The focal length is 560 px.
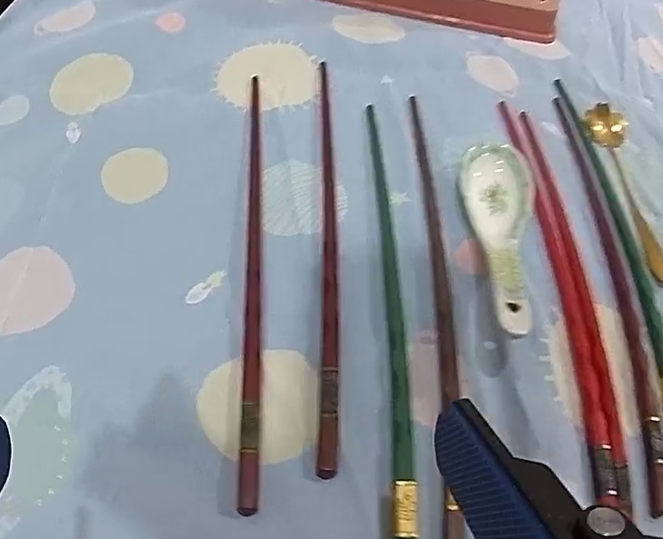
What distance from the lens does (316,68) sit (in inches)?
12.45

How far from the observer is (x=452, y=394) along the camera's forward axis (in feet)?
0.665

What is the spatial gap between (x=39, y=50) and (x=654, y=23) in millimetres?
474

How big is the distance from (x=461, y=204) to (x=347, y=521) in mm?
153

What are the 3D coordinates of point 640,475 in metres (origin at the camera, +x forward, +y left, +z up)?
(0.187, -0.126, -0.080)

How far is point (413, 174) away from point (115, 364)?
0.163 meters

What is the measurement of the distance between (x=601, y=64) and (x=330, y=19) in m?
0.192

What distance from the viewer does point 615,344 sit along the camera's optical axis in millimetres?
221

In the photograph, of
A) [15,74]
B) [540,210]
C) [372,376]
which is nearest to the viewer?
[372,376]

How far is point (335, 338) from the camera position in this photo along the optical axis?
214 millimetres

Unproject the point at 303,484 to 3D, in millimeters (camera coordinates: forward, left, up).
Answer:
(181, 7, -73)

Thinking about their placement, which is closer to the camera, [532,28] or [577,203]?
[577,203]

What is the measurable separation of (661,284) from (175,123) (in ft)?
0.864

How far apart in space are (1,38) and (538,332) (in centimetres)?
39.0

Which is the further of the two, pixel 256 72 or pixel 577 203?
pixel 256 72

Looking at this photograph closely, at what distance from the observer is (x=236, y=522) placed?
171 millimetres

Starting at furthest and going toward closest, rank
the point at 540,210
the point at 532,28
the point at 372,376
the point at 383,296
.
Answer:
the point at 532,28, the point at 540,210, the point at 383,296, the point at 372,376

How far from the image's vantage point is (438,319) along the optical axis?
0.223 m

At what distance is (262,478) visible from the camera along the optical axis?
0.596 feet

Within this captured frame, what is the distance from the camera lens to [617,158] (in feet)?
0.944

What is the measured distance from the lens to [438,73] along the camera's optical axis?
0.318 meters

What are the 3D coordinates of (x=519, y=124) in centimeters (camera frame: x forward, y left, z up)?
(29.7, -10.9, 7.9)

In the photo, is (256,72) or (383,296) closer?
(383,296)
